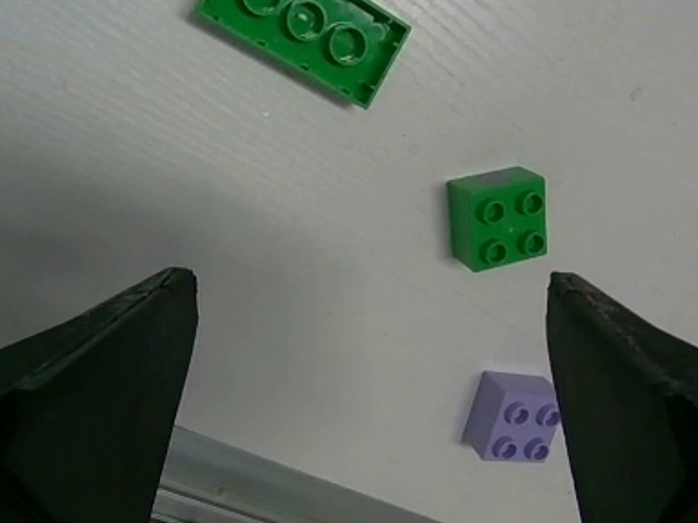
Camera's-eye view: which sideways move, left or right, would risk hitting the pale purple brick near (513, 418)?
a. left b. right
b. right
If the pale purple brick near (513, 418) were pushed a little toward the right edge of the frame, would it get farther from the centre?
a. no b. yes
b. yes
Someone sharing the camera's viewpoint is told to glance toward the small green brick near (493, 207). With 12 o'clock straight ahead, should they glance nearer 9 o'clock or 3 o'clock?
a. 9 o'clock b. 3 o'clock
b. 3 o'clock
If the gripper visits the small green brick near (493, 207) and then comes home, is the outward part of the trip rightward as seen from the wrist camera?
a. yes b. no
a. yes
